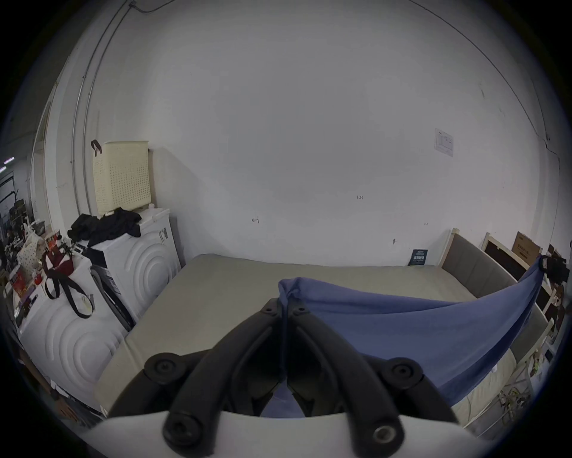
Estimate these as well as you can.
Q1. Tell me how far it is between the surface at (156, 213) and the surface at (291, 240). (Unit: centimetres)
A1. The distance separating the surface at (156, 213) and the surface at (291, 240) is roughly 89.8 cm.

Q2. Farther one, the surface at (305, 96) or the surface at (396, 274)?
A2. Looking at the surface at (305, 96) and the surface at (396, 274), the one further back is the surface at (396, 274).

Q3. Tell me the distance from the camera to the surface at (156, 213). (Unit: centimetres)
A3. In camera coordinates, the surface at (156, 213) has a depth of 85.9 cm.

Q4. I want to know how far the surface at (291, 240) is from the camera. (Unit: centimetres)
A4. In this image, the depth of the surface at (291, 240) is roughly 109.5 cm.

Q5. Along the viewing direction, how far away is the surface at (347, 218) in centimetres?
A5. The surface at (347, 218) lies at roughly 101.9 cm from the camera.

